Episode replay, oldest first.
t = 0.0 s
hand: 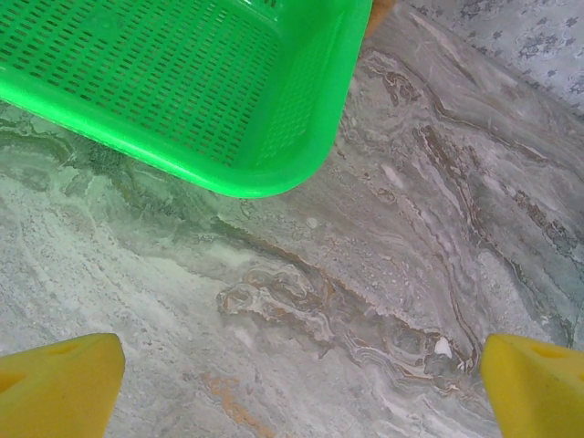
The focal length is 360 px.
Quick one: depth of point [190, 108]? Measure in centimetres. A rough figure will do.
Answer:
30 centimeters
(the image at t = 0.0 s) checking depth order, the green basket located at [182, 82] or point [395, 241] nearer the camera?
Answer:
the green basket located at [182, 82]
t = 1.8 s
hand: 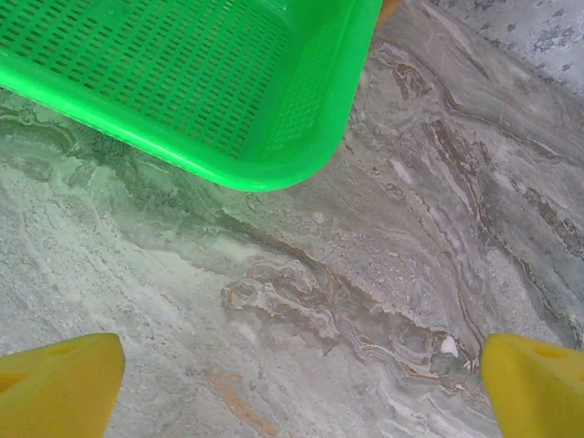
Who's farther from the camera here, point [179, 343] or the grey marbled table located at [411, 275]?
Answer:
the grey marbled table located at [411, 275]
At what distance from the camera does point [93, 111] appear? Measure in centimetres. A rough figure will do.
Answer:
17 centimeters
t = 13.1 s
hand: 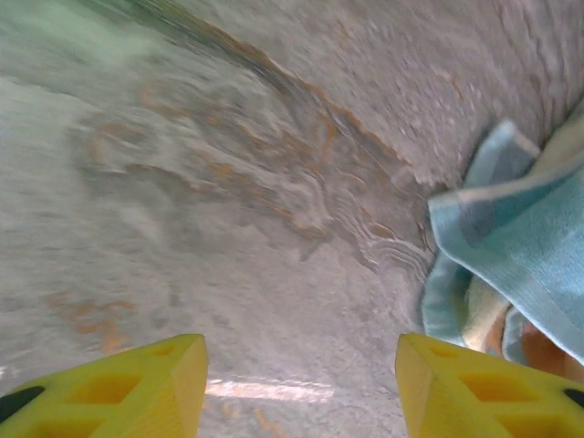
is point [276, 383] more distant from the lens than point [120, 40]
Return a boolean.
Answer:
true
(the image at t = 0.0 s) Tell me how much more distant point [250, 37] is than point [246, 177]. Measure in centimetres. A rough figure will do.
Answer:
14 centimeters
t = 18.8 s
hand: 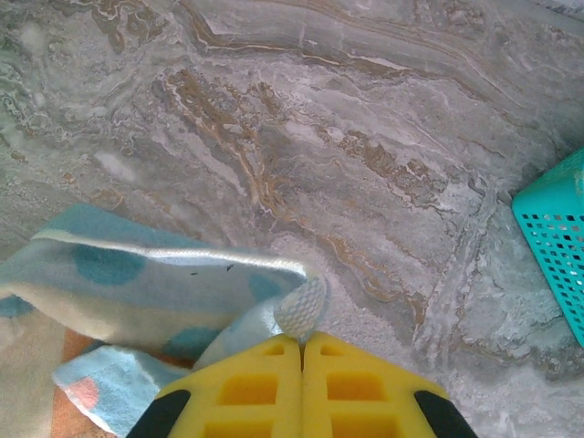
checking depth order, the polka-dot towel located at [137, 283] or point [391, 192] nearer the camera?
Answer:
the polka-dot towel located at [137, 283]
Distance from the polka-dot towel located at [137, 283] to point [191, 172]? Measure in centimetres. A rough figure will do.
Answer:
10 centimeters
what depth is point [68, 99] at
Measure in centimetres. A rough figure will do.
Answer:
27 centimeters
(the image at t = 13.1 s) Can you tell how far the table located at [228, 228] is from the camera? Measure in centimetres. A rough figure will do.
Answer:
14 centimeters
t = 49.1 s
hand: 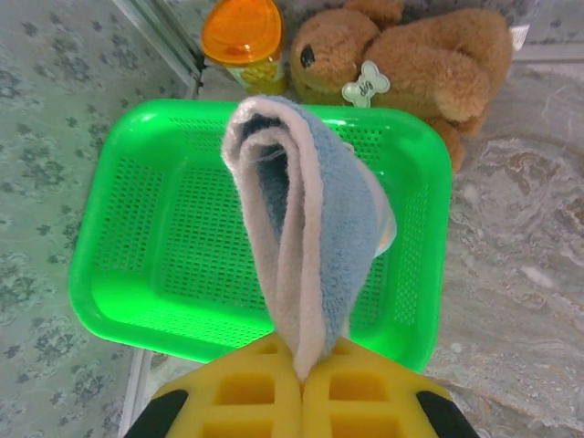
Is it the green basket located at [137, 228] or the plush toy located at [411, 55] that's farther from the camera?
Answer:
the green basket
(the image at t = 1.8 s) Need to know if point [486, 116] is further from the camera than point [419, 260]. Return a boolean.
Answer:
true
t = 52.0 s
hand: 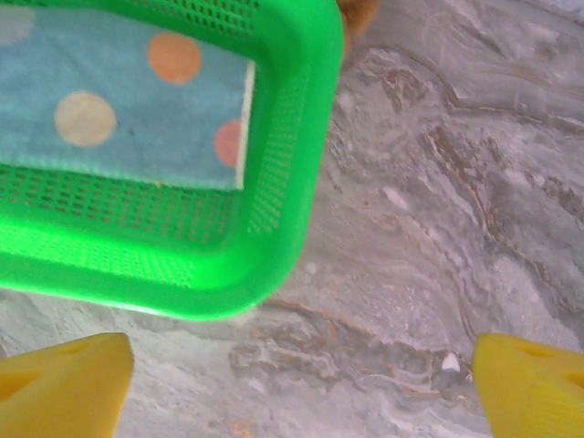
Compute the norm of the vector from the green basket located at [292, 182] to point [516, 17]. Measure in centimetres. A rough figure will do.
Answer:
39 centimeters
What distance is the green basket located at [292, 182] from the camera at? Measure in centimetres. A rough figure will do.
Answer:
25 centimeters
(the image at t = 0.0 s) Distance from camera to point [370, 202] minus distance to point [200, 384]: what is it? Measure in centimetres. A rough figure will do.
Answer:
10 centimeters
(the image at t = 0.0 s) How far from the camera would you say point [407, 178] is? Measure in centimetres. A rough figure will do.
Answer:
39 centimeters
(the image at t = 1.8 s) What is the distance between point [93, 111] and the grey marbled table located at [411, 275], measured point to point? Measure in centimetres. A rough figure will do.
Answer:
29 centimeters
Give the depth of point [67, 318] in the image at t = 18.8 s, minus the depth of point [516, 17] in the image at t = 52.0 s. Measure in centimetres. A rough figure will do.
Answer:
-21 centimeters
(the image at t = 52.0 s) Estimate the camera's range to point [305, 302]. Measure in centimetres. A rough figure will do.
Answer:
34 centimeters
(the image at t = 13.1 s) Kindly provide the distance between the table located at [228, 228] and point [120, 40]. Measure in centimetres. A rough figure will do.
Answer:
8 centimeters
